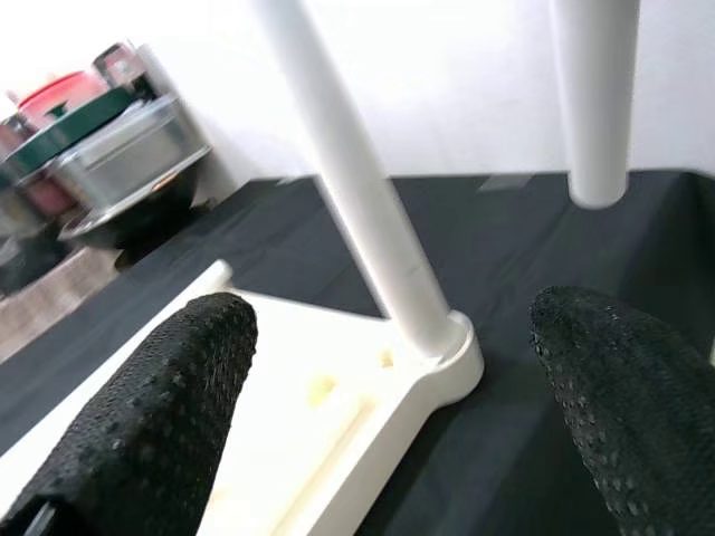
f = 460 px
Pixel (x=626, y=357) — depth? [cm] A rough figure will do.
7
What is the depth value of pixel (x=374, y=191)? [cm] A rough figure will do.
22
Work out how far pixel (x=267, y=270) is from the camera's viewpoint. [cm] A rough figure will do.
55
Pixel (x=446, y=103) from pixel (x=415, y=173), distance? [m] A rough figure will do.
0.12
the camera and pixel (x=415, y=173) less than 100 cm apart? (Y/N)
Y.
